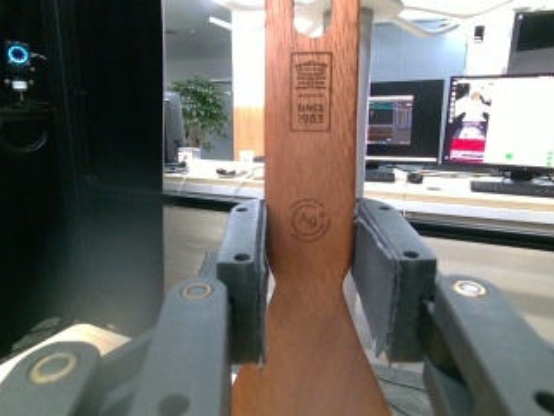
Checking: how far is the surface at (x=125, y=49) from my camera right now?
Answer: 4.4 feet.
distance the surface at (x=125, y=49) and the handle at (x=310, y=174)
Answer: 4.9 feet.
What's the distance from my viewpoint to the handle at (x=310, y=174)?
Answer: 0.3 feet.
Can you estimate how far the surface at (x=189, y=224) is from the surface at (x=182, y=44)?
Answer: 13.6 feet.
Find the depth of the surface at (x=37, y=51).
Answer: 4.5 feet.
